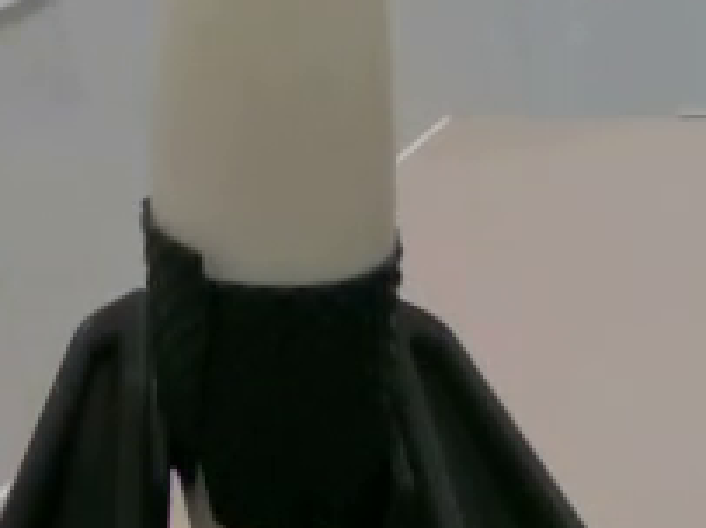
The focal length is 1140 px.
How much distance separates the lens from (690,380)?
719 mm

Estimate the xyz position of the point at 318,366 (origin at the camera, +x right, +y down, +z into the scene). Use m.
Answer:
(-0.003, 0.009, 0.101)

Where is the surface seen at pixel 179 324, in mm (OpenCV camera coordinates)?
(-15, 5, 100)

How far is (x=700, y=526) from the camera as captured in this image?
0.607 metres

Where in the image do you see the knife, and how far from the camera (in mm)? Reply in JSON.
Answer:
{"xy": [273, 81], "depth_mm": 94}

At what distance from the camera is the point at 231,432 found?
101 millimetres

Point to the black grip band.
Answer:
(273, 411)

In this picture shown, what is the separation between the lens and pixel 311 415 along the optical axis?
10.2 centimetres

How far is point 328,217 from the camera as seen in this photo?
0.323 feet

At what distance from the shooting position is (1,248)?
28.94 inches

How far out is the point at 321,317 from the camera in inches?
3.93

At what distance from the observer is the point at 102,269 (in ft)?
2.677
